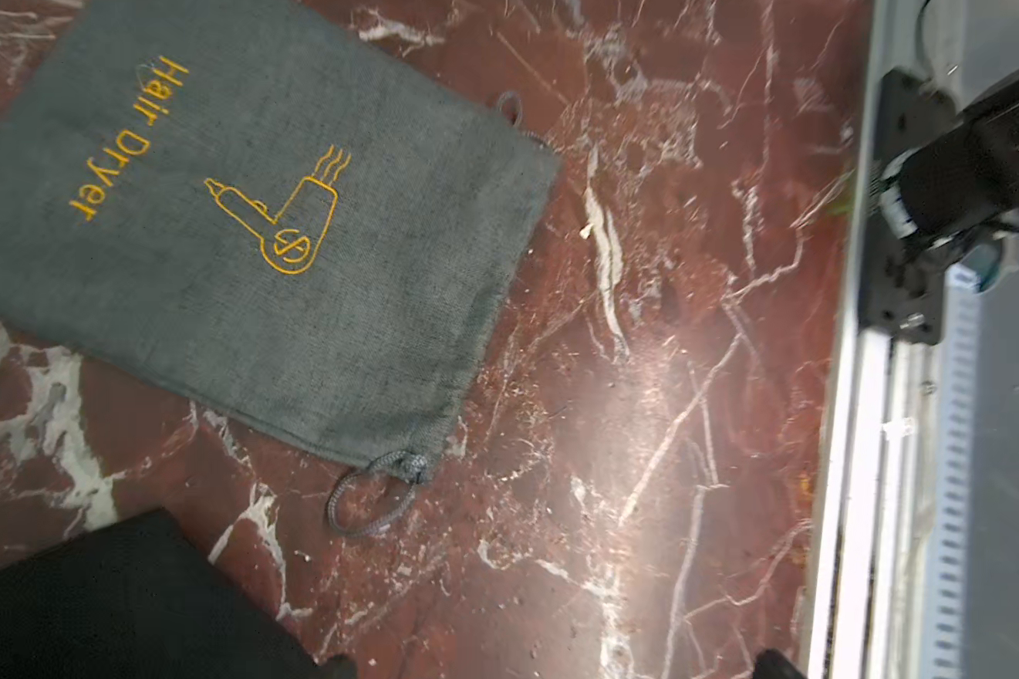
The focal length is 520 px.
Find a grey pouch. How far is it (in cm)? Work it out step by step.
Location: (234, 206)
Edge pixels: (151, 381), (303, 8)
Span in pixels = sqrt((303 - 151)**2 + (381 - 8)**2) = 403 px
Actual span ~ 20.7 cm
Depth = focal length * actual span / span in pixels = 520 * 20.7 / 403 = 26.7 cm
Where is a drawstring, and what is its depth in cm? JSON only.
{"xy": [413, 464], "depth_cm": 26.2}
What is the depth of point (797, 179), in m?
0.380
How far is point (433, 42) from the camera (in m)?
0.315
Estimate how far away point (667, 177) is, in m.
0.350
